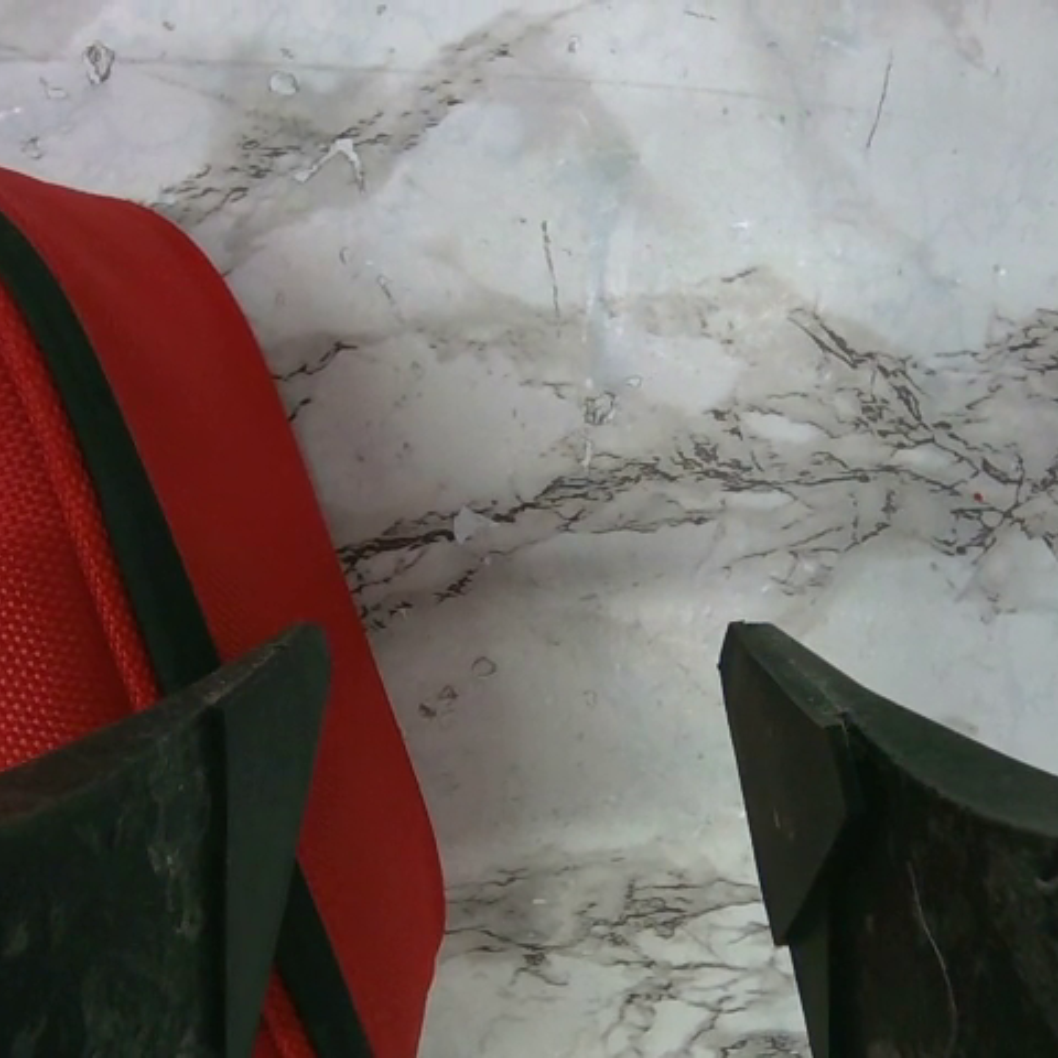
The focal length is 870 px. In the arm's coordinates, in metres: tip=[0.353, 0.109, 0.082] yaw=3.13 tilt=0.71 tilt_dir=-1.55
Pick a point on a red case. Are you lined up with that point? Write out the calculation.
Red case: pixel (3, 644)
Where the gripper would land if lowered straight down: (539, 559)
Error right in the picture: about -0.071 m
Error up in the picture: about 0.008 m (measured in the arm's xy plane; from this camera angle, the point appears below the landing spot)
Picture right, in the arm's axes = (cos(yaw), sin(yaw)) = (cos(3.13), sin(3.13)) = (-1.000, 0.012)
Picture up, in the arm's axes = (-sin(yaw), cos(yaw)) = (-0.012, -1.000)
Move = error right * picture right + error up * picture up = -0.071 * (-1.000, 0.012) + 0.008 * (-0.012, -1.000) = (0.071, -0.009) m
Target = tip + move = (0.353, 0.109) + (0.071, -0.009) = (0.424, 0.100) m
Length of the move = sqrt(0.071^2 + (-0.009)^2) = 0.072 m
Lined up (within 0.02 m)? 0.072 >= 0.02, so no
